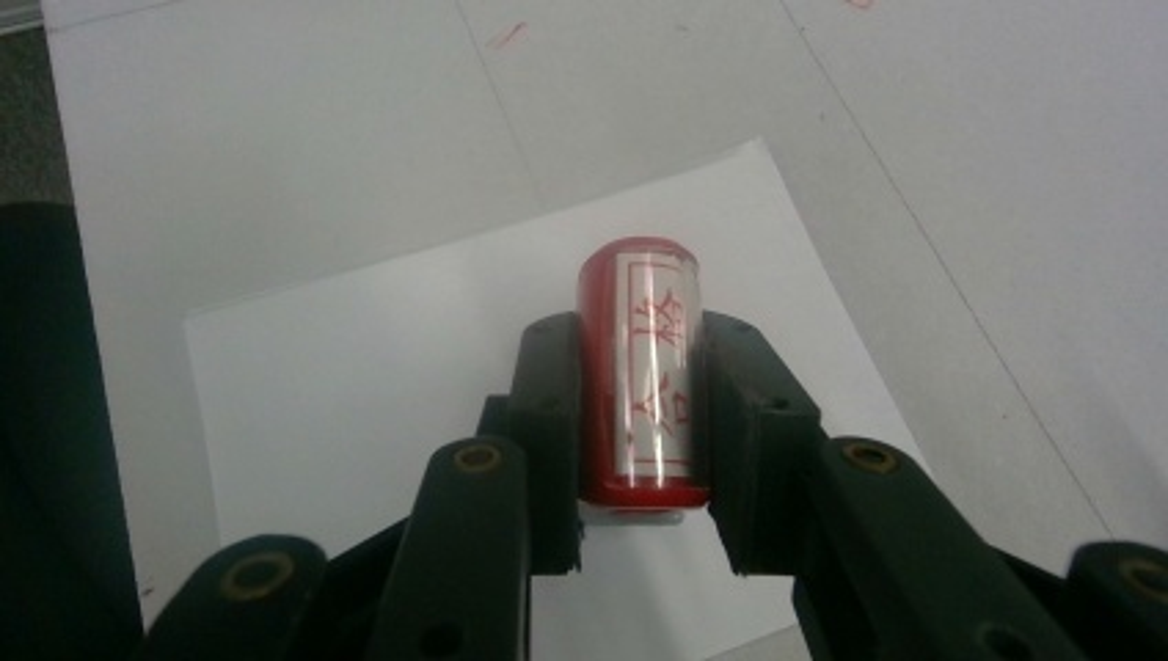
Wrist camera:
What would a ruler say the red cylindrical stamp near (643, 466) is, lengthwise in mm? About 41 mm
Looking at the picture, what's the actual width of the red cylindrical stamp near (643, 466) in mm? About 16 mm
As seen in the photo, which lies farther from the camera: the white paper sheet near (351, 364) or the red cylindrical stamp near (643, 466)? The white paper sheet
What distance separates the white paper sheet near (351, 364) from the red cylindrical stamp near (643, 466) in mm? About 81 mm
